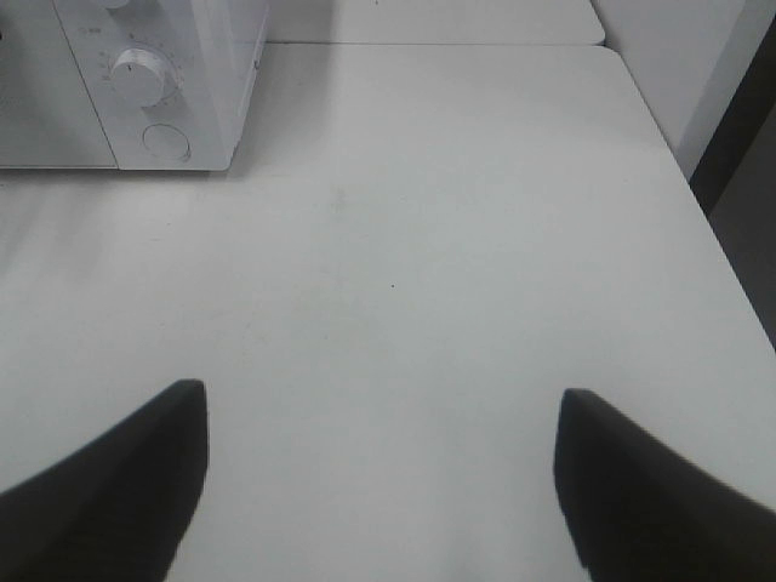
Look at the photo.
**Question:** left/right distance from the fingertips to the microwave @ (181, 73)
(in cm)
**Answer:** Roughly 14.2 centimetres to the left for the microwave @ (181, 73).

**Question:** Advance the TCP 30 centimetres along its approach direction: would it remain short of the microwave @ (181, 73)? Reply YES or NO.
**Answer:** YES.

